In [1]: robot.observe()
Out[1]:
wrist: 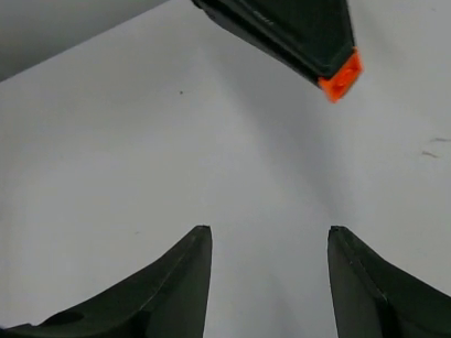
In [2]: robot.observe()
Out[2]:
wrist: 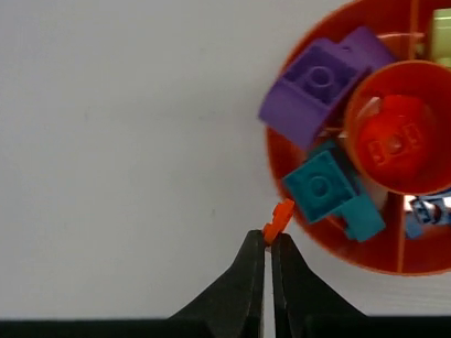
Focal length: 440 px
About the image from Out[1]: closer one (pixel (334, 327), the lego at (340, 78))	The lego at (340, 78).
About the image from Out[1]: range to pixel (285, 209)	0.358m.
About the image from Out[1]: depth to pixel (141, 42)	0.541m.
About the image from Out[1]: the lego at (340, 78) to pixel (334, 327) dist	0.217m.
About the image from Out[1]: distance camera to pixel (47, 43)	0.661m.
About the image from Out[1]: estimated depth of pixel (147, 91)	0.491m.
